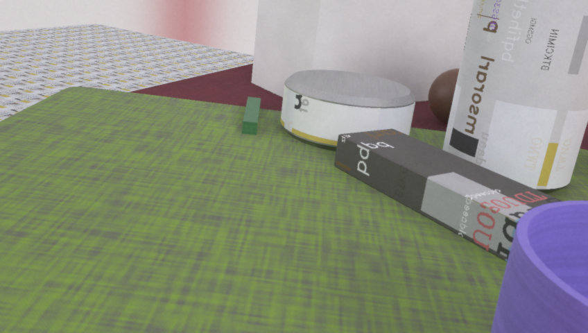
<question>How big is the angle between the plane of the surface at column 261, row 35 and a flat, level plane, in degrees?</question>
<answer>about 90 deg</answer>
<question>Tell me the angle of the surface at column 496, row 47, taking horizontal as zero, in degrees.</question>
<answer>about 90 deg</answer>
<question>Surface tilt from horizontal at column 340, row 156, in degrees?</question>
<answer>about 90 deg</answer>
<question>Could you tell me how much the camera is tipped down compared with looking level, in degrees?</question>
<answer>about 20 deg</answer>
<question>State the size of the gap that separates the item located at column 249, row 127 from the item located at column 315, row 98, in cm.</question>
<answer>about 1.5 centimetres</answer>
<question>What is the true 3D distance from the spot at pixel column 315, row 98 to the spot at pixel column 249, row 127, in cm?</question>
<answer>about 4.8 centimetres</answer>
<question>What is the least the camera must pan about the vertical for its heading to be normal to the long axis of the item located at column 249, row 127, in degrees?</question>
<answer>about 89 deg</answer>
